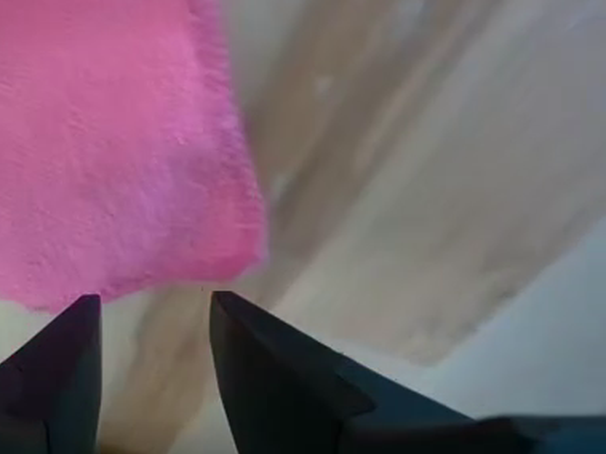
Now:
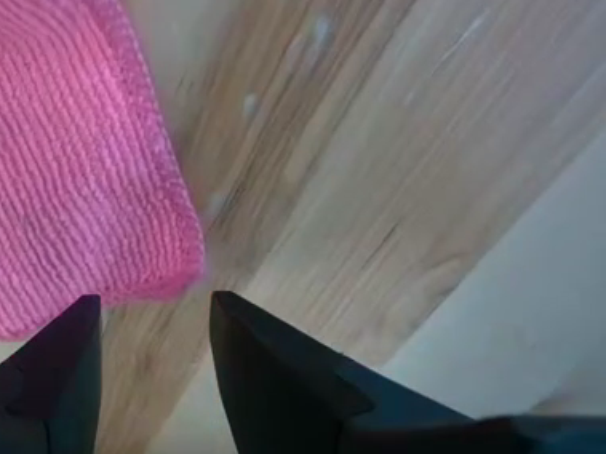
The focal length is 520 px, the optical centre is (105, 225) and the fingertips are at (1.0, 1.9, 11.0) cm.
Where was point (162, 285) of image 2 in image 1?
[216, 266]
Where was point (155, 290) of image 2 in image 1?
[209, 270]
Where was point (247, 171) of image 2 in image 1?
[315, 154]
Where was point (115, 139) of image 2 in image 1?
[185, 113]
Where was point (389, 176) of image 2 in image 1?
[465, 169]
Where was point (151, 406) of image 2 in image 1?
[187, 392]
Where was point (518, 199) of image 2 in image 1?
[600, 203]
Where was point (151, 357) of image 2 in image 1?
[192, 341]
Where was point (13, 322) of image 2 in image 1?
[60, 294]
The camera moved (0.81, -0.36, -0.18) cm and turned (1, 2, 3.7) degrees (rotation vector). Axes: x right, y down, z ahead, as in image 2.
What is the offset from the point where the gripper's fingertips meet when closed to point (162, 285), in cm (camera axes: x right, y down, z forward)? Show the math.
Same point in image 1: (216, 266)
Lens distortion: small
Without the rotation = (216, 266) rotated by (-1, -2, -3.7) degrees = (200, 268)
Parallax in x = 200 − 162 = 38 px
Pixels from centre = 200 − 105 = 95 px
Depth = (focal length × move right − pixels from centre × move ahead) ÷ parallax = (520 × 0.81 − 95 × (-0.18)) ÷ 38 = (421.2 − (-17.1)) ÷ 38 = 438.3 ÷ 38 = 11.5 cm
Right of the camera = (x − centre x) × depth ÷ focal length = (162 − 105) × 11.5 ÷ 520 = 1.3 cm
Down from the camera = (y − centre y) × depth ÷ focal length = (285 − 225) × 11.5 ÷ 520 = 1.3 cm
Offset = (right, down, depth) − fingertips = (1.3, 1.3, 11.5) − (1.0, 1.9, 11.0) = (0.3, -0.6, 0.5) cm
If I closed now, would that point be between the fingertips? maybe
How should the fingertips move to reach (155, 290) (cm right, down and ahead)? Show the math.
Same point in image 1: (209, 270)
Lens distortion: small
Without the rotation = (209, 270) rotated by (-1, -2, -3.7) degrees = (193, 273)
Parallax in x = 193 − 155 = 38 px
Pixels from centre = 193 − 105 = 88 px
Depth = (focal length × move right − pixels from centre × move ahead) ÷ parallax = (520 × 0.81 − 88 × (-0.18)) ÷ 38 = (421.2 − (-15.84)) ÷ 38 = 437.04 ÷ 38 = 11.5 cm
Right of the camera = (x − centre x) × depth ÷ focal length = (155 − 105) × 11.5 ÷ 520 = 1.1 cm
Down from the camera = (y − centre y) × depth ÷ focal length = (290 − 225) × 11.5 ÷ 520 = 1.4 cm
Offset = (right, down, depth) − fingertips = (1.1, 1.4, 11.5) − (1.0, 1.9, 11.0) = (0.1, -0.5, 0.5) cm
If I closed now, would that point be between the fingertips? maybe
